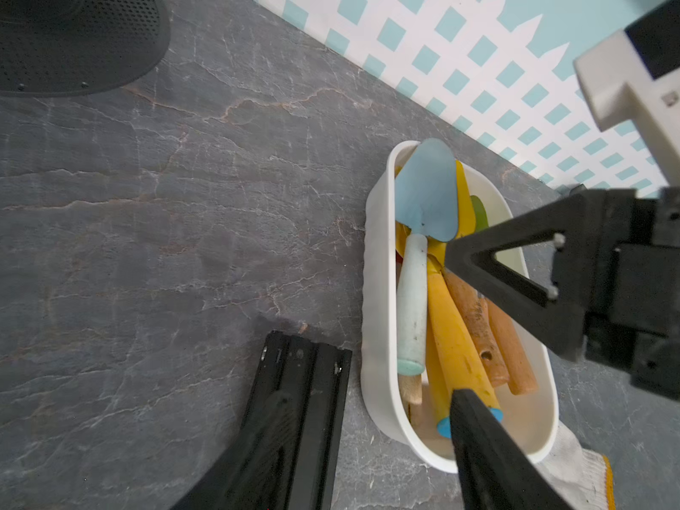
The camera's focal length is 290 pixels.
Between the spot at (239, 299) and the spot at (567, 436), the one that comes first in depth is the spot at (239, 299).
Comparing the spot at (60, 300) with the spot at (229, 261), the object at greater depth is the spot at (229, 261).
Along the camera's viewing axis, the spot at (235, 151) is 24.9 centimeters out.
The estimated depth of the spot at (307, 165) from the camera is 27.7 centimeters.
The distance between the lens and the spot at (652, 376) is 8.2 centimeters.
